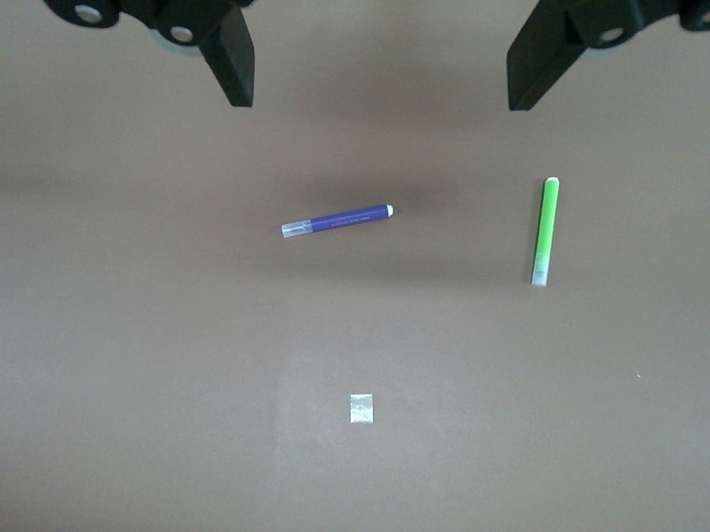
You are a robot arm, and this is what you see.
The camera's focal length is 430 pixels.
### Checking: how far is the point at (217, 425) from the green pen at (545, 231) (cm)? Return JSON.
{"answer_cm": 43.6}

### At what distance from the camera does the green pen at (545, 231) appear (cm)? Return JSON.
{"answer_cm": 50.7}

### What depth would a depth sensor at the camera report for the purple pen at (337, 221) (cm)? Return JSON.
{"answer_cm": 51.1}

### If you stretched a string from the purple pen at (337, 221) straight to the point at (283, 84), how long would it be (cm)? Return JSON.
{"answer_cm": 20.2}

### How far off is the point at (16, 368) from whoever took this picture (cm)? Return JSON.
{"answer_cm": 48.7}

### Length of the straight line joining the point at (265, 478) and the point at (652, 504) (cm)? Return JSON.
{"answer_cm": 40.8}

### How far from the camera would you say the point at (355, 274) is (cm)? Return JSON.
{"answer_cm": 50.4}

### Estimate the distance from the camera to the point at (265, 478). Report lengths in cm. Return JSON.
{"answer_cm": 45.9}

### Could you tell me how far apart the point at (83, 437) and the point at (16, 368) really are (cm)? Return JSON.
{"answer_cm": 11.4}

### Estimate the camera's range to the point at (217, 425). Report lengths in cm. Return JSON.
{"answer_cm": 47.2}

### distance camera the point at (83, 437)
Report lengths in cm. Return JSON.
{"answer_cm": 47.1}

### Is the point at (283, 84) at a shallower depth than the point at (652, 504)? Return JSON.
{"answer": false}

